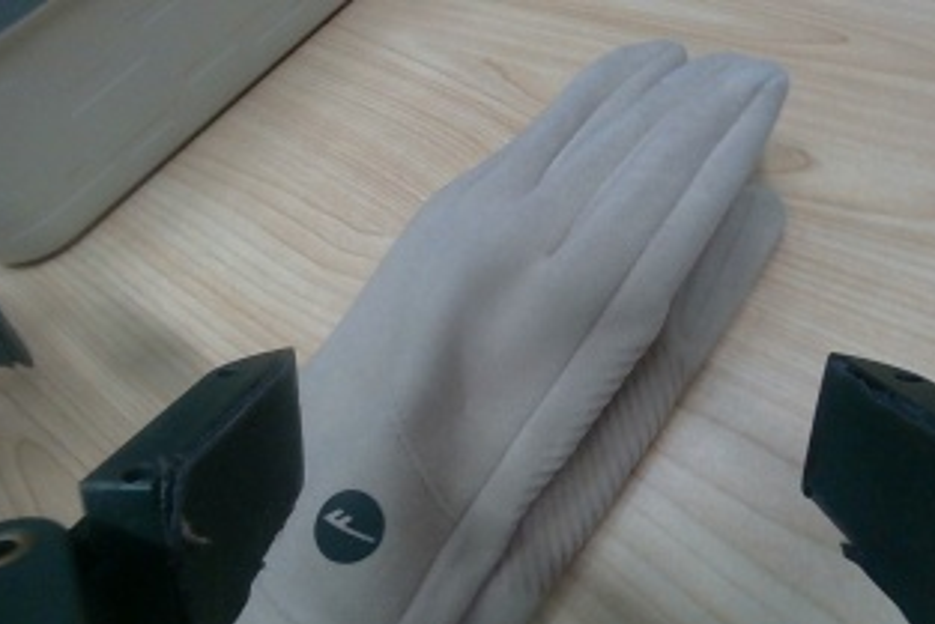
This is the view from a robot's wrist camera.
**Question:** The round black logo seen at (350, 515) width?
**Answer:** 0.014 meters

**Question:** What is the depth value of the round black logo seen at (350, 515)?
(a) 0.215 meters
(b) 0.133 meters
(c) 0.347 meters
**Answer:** b

